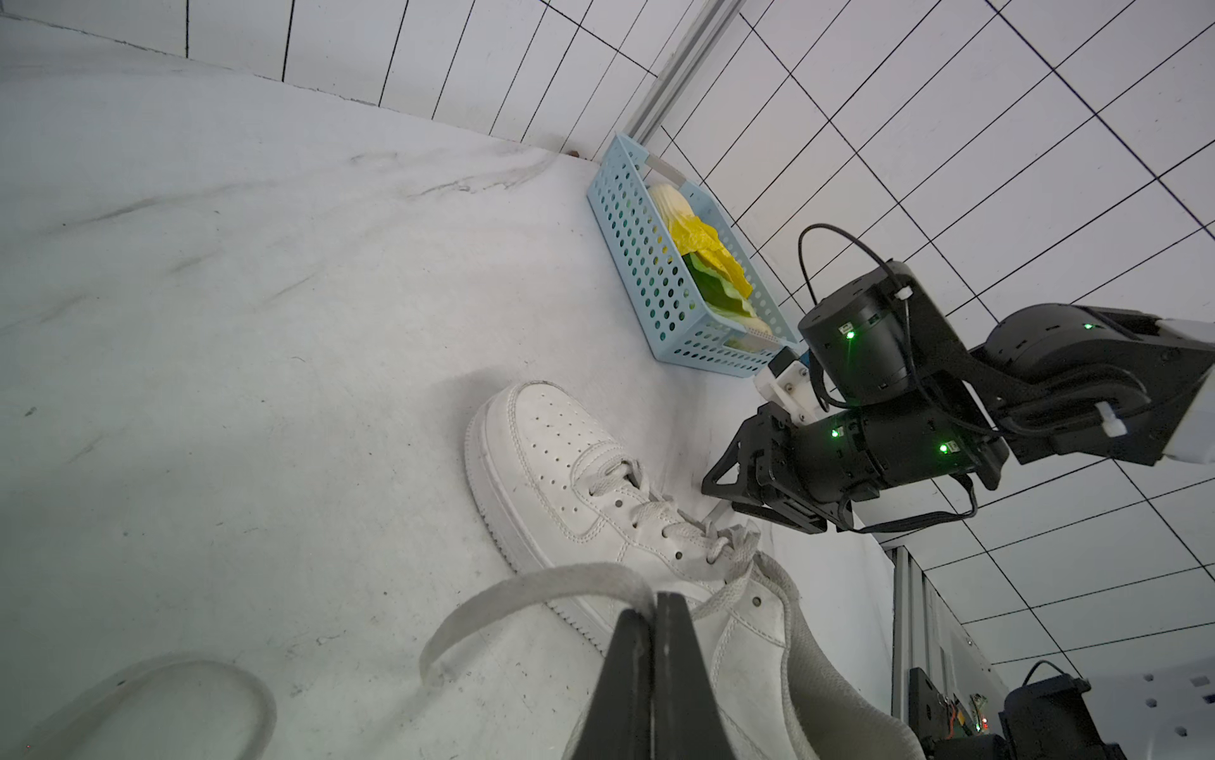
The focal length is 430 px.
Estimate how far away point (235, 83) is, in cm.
28.9
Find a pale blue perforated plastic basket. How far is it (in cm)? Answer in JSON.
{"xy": [698, 339], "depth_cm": 43.1}
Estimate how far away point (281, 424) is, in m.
0.20
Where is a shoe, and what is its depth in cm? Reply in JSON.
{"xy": [571, 508], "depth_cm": 21.6}
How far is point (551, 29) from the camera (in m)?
0.45
